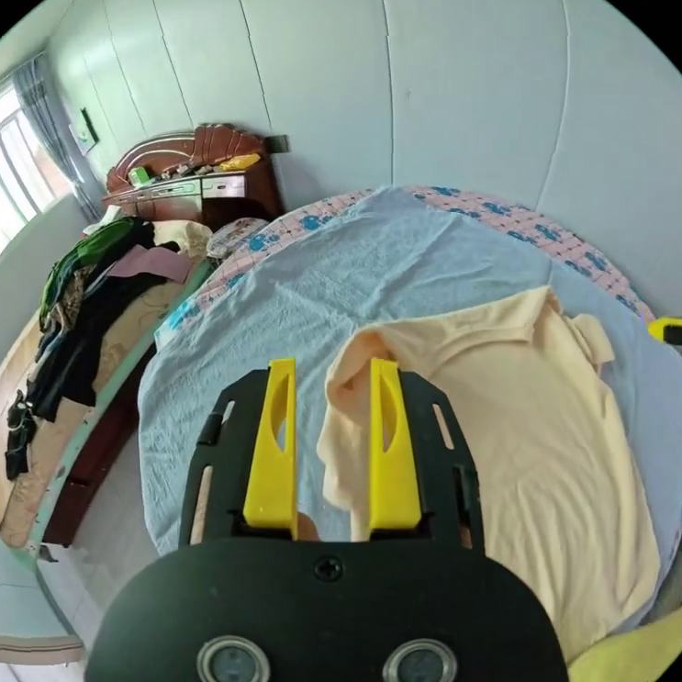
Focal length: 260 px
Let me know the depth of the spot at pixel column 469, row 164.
95.0 centimetres.
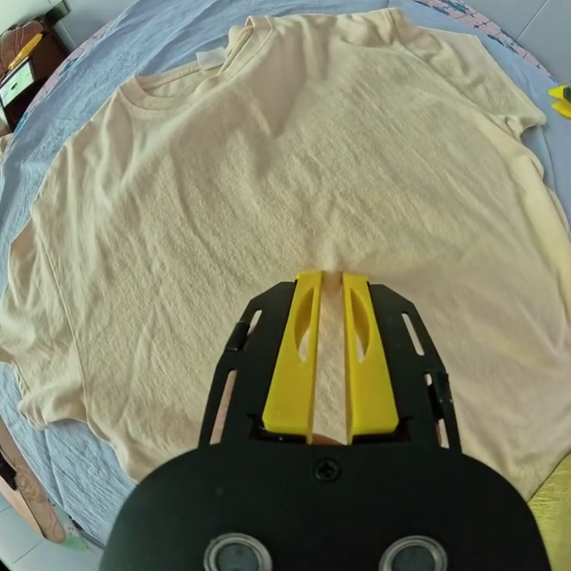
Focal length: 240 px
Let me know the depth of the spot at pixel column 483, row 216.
17.8 centimetres.
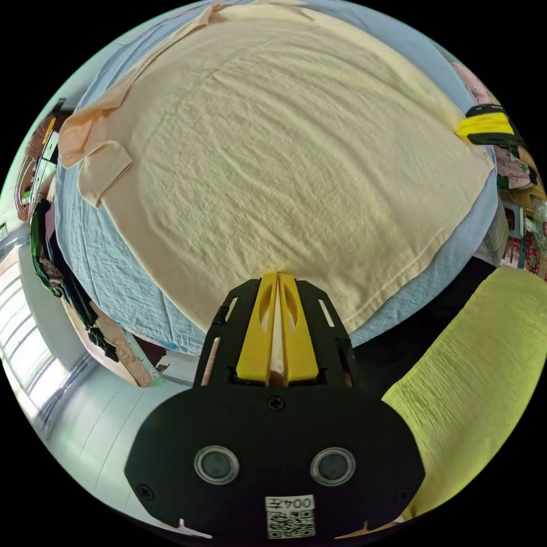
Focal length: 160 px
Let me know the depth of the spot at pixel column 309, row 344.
7.3 centimetres.
